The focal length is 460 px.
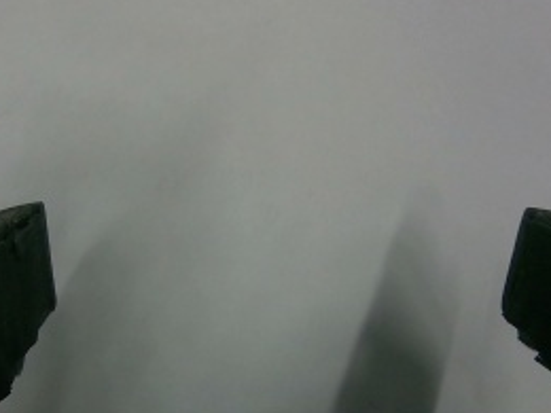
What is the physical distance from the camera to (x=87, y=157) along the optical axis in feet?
0.363

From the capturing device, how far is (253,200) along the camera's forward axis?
0.117m

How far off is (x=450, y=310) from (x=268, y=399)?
51 mm

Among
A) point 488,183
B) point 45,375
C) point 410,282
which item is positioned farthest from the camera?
point 488,183

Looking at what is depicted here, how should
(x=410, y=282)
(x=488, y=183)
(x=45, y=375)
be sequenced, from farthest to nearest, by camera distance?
(x=488, y=183)
(x=410, y=282)
(x=45, y=375)

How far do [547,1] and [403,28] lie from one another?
0.069 m

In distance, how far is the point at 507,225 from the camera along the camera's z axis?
13.3 centimetres

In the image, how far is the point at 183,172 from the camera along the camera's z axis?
11.6 centimetres

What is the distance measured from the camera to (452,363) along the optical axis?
11.2 cm

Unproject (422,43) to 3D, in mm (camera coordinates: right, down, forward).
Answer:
(49, -55, 158)

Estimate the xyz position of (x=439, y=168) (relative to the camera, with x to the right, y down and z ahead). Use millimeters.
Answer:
(47, -11, 137)

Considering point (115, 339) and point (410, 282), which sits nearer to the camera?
point (115, 339)

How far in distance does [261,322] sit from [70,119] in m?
0.070

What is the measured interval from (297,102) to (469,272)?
65mm

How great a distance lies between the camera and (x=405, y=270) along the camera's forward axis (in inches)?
4.71

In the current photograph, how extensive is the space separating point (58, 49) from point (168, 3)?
37mm

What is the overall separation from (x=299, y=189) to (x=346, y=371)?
4.6cm

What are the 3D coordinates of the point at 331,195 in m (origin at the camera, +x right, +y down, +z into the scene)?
(0.015, -0.003, 0.124)

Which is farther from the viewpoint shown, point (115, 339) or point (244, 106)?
point (244, 106)

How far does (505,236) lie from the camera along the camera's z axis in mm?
132

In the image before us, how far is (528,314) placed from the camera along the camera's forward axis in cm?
8.6

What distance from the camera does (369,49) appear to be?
0.151m

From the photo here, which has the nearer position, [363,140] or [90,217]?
[90,217]
